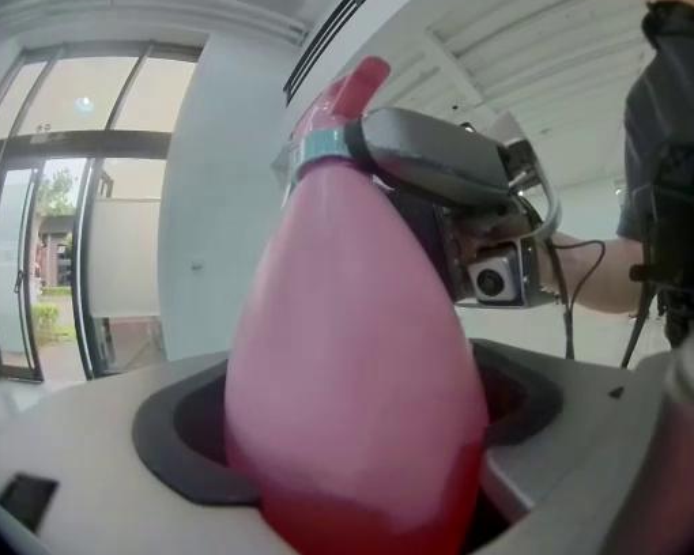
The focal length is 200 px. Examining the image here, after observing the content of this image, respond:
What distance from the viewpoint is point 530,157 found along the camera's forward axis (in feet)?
0.256

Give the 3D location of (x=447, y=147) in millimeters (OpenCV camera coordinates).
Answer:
(36, -47, 60)

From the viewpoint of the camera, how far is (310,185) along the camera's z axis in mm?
68

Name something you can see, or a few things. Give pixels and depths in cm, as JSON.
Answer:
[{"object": "collar", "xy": [323, 150], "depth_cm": 7.2}]

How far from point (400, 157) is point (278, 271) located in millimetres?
55

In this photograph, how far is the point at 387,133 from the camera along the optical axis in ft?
0.199

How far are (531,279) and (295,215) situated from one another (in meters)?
0.121

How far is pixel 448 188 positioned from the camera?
0.068 meters

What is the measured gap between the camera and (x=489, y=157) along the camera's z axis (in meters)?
0.065

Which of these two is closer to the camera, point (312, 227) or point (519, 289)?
point (312, 227)

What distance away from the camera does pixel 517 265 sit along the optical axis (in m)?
0.089

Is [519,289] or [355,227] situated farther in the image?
[519,289]

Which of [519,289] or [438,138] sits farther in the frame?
[519,289]

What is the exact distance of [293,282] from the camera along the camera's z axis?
0.183 feet

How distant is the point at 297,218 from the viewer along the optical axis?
0.063 m

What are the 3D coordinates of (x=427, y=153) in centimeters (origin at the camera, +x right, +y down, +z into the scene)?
(2.8, -4.2, 5.9)

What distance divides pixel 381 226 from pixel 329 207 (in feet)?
0.057
